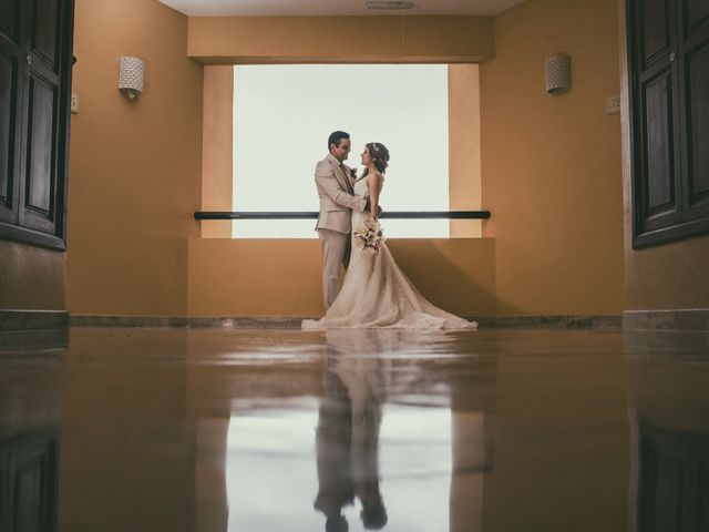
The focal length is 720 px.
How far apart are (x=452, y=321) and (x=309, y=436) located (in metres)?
5.62

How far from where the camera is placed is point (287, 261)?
296 inches

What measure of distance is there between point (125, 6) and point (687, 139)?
545cm

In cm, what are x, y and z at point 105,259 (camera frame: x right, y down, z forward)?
(-225, -6, 655)

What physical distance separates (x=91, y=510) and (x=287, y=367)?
0.75 metres

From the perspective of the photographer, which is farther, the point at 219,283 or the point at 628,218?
the point at 219,283

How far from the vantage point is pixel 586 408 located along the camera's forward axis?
1.62ft

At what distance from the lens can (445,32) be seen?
7.53 meters

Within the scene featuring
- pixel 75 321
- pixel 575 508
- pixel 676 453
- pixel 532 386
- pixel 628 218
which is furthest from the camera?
pixel 75 321

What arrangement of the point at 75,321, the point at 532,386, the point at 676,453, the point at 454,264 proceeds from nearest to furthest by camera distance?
the point at 676,453
the point at 532,386
the point at 75,321
the point at 454,264

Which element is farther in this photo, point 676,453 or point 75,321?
point 75,321

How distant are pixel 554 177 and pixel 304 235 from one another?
264 cm

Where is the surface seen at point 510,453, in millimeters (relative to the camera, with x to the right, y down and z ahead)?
(66, 79, 305)

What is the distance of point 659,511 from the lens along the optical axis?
0.22 metres

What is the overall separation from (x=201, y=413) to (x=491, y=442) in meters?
0.20

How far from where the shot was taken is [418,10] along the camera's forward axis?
739cm

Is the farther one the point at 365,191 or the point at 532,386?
the point at 365,191

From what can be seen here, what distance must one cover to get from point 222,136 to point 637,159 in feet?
17.6

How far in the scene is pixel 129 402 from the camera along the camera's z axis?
54cm

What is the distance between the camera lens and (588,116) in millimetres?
6633

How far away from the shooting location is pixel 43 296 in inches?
129

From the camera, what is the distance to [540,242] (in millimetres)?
6988

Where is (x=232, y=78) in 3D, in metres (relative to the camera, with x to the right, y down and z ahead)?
(-1.35, -2.07, 7.99)
